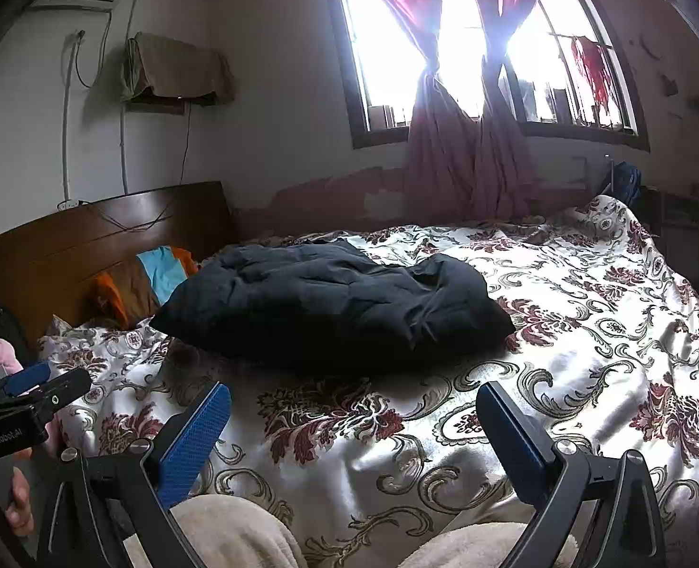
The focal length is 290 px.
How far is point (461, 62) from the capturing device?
1117 millimetres

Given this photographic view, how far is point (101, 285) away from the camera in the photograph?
771 mm

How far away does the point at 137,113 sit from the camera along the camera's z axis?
102.5 centimetres

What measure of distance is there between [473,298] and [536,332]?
10.2 centimetres

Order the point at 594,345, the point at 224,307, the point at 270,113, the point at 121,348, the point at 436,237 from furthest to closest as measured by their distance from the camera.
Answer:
1. the point at 270,113
2. the point at 436,237
3. the point at 121,348
4. the point at 224,307
5. the point at 594,345

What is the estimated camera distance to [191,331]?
1.273ft

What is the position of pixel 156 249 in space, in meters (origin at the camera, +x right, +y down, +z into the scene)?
(-0.845, -0.161, 1.082)

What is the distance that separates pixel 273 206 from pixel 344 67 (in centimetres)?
91.1

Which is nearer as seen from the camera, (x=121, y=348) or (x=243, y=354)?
(x=243, y=354)

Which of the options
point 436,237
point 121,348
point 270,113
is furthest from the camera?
point 270,113

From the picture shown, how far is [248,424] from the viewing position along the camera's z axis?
0.999ft

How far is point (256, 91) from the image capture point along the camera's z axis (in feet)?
4.712

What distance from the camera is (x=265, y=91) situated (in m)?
1.423

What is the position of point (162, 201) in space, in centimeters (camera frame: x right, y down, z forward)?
(-92.5, -42.1, 120.5)

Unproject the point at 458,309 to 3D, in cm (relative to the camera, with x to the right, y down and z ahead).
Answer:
(13.4, 3.1, 34.4)

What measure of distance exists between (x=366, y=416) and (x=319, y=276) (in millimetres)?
212

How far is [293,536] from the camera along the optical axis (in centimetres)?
17.3

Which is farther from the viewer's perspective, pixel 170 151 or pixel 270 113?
pixel 270 113

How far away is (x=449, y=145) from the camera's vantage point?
1.211 meters

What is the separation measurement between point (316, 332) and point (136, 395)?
0.311 m

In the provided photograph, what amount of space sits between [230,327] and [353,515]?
0.291 metres

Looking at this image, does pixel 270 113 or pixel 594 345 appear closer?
pixel 594 345

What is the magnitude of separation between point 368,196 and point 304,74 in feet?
2.701
